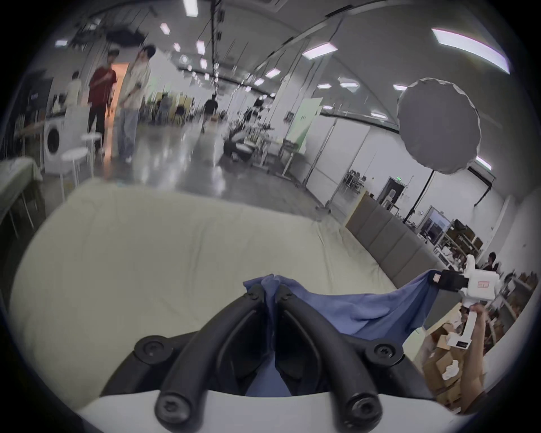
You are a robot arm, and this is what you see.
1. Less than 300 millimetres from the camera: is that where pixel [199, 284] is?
No
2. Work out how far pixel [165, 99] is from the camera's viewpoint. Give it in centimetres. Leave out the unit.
395.7
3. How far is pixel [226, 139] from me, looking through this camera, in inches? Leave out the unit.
142.3
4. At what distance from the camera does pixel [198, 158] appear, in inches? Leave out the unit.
113.3
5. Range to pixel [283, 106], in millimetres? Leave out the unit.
4892
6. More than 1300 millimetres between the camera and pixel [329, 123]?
Yes
